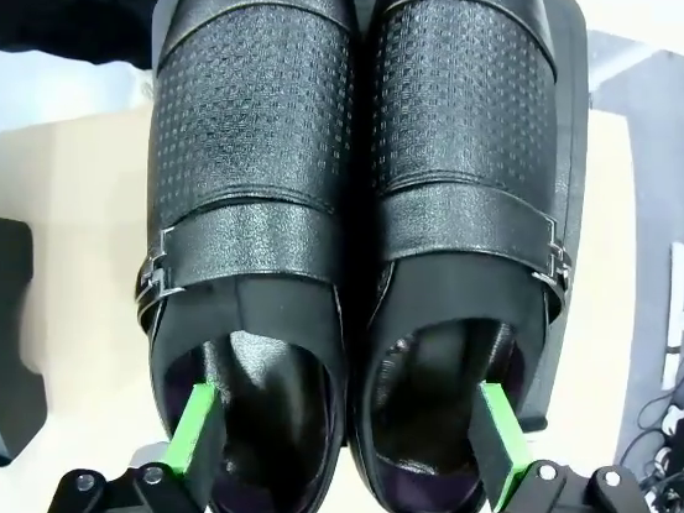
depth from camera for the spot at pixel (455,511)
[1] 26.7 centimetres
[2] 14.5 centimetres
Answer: 2
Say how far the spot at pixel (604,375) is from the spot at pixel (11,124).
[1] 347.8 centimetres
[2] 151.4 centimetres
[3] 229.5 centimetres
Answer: 2
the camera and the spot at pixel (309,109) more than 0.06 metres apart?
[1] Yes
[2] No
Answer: 1
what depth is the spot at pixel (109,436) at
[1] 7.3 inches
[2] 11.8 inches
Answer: 2
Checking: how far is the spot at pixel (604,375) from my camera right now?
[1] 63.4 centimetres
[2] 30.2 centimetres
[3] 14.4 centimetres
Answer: 2
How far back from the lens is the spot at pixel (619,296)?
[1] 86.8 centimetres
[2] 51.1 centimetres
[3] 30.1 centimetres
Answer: 3
